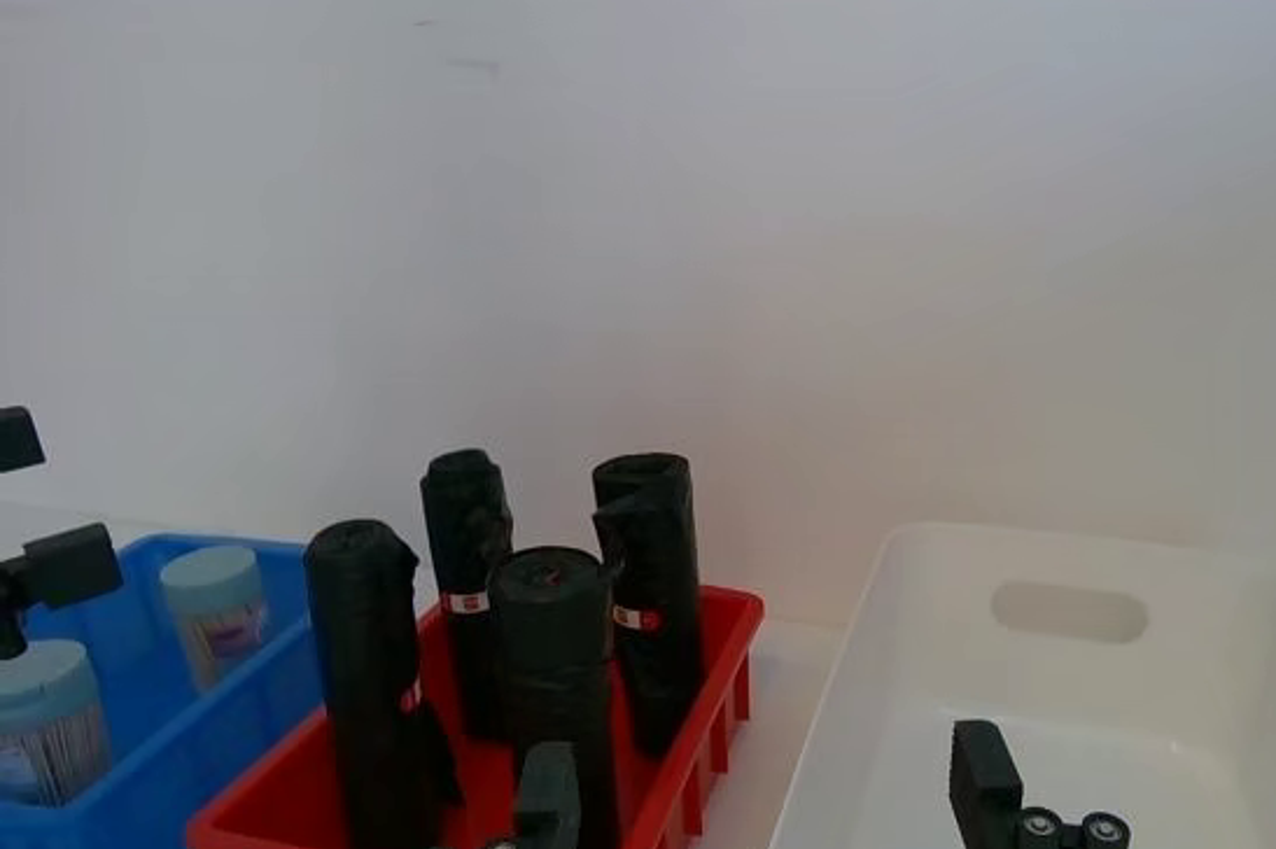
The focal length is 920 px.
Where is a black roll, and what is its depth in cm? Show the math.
Position in the image: (551, 591)
Opposite edges: (506, 727), (606, 723)
Span in pixels = √((606 - 506)² + (727 - 723)²) = 100 px
True span ≈ 3.8 cm
Distance = focal length × true span / span in pixels = 920 × 3.8 / 100 = 35.0 cm
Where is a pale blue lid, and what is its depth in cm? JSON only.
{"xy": [50, 684], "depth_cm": 41.8}
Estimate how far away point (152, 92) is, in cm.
61.1
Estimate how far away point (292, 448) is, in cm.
69.6
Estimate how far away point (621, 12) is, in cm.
51.3
